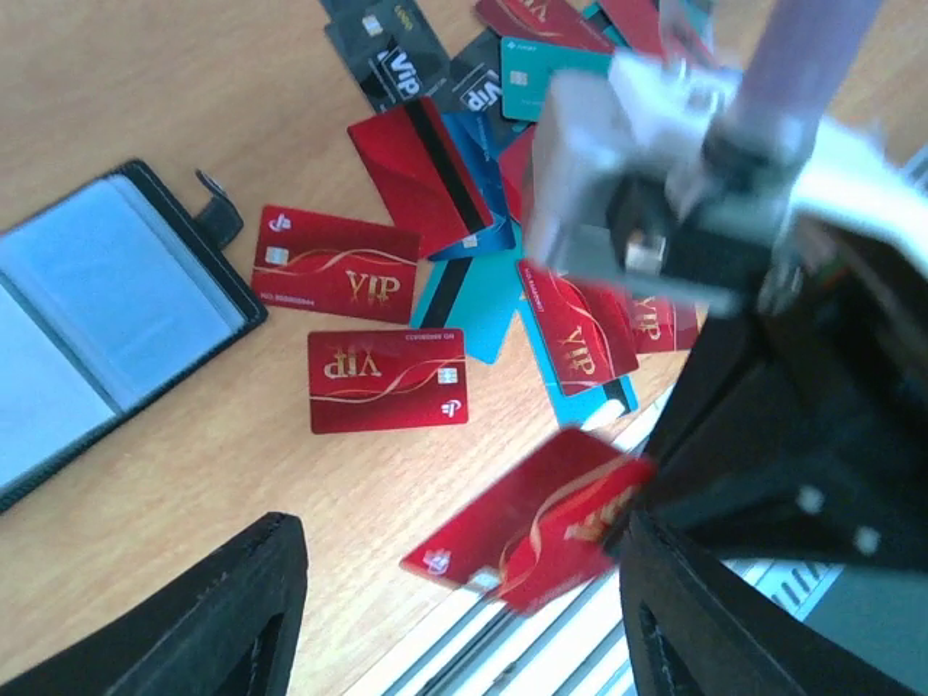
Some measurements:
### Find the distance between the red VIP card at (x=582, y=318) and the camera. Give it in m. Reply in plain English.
About 0.341 meters.

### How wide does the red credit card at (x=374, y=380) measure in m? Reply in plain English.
Best guess: 0.052 meters.

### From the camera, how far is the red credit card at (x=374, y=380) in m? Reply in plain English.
Maybe 0.305 meters.

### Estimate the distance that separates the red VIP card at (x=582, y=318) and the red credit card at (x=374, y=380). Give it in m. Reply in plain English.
It's about 0.129 meters.

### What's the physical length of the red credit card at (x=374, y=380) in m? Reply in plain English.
That's around 0.085 meters.

